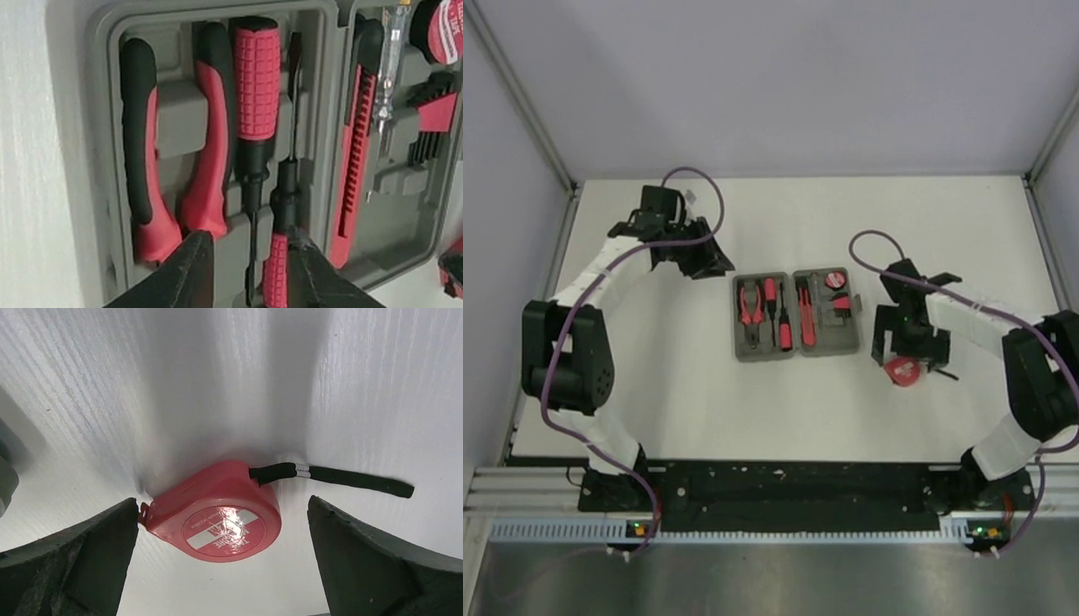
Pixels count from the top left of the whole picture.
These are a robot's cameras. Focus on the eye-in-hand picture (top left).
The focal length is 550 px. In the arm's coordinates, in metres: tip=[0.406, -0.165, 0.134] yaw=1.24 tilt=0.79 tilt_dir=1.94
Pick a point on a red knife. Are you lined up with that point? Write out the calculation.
Red knife: at (357, 158)
Spot straight below the gripper: (109, 150)
Gap right in the image ≈ 0.153 m
Gap up in the image ≈ -0.043 m
Image right, in the arm's axes = (cos(yaw), sin(yaw)) = (cos(1.24), sin(1.24)) = (0.325, 0.946)
Image up, in the arm's axes = (-sin(yaw), cos(yaw)) = (-0.946, 0.325)
Move = gap right · image right + gap up · image up = 0.153 · (0.325, 0.946) + (-0.043) · (-0.946, 0.325) = (0.090, 0.131) m
Target = tip + move = (0.406, -0.165) + (0.090, 0.131) = (0.496, -0.034) m
Length of the move = √(0.090² + 0.131²) = 0.159 m
Lined up (within 0.02 m)? 0.159 ≥ 0.02, so no
